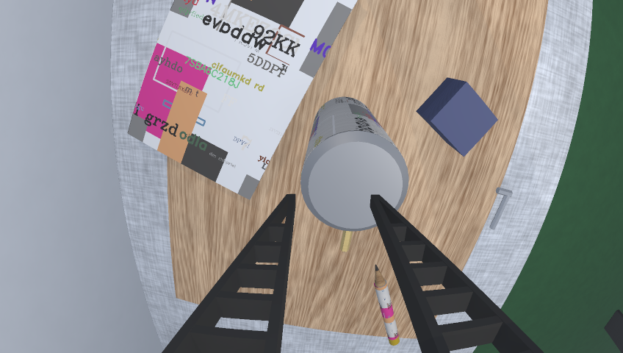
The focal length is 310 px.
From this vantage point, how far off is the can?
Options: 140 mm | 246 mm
140 mm

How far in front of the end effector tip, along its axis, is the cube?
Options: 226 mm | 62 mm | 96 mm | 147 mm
96 mm

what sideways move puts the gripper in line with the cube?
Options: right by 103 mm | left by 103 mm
right by 103 mm

